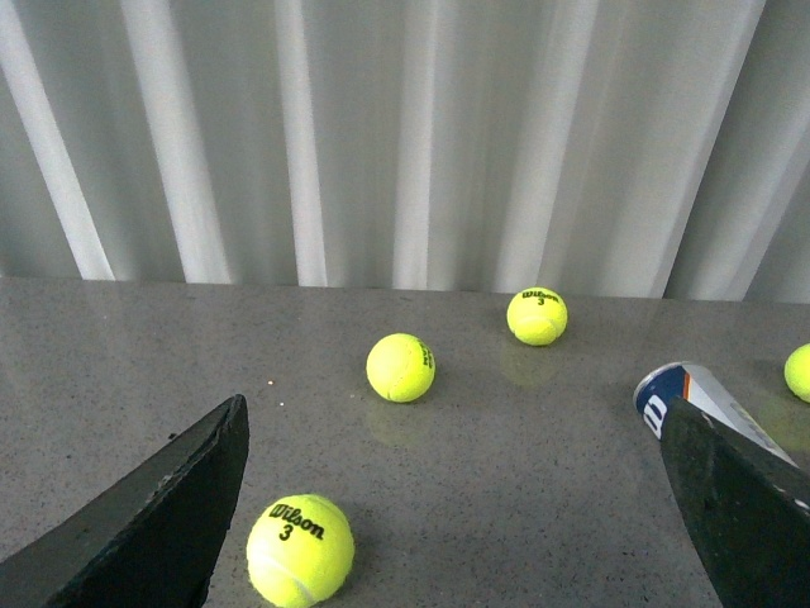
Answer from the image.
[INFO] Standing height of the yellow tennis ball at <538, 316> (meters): 0.064
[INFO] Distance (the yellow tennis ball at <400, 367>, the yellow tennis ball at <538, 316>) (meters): 0.189
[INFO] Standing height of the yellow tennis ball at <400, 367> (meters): 0.062
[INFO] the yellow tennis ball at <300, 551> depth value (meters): 0.303
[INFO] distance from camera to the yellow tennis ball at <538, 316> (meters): 0.573
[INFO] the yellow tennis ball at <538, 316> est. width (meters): 0.067
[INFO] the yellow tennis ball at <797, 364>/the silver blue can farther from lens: yellow tennis ball
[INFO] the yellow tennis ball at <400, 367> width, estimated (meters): 0.066
